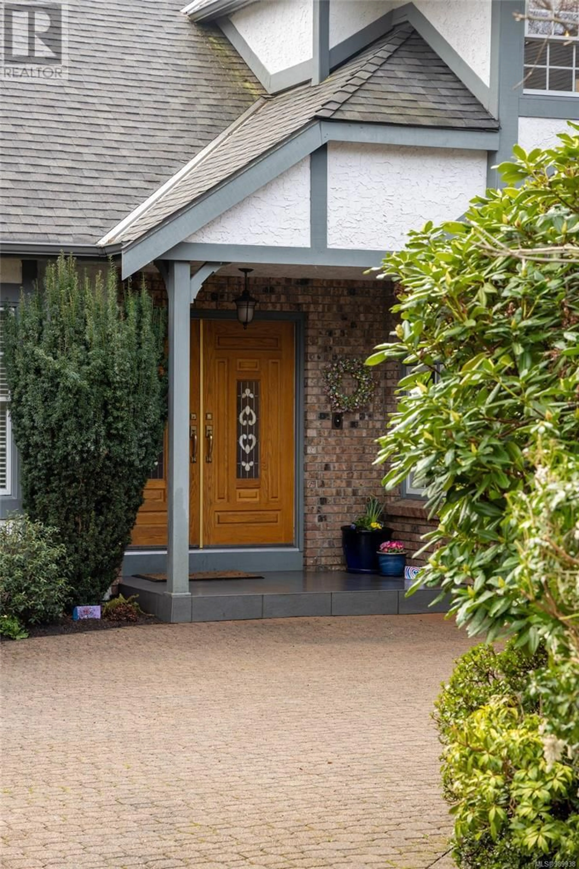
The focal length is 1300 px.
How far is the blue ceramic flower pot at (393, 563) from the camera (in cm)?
1335.2
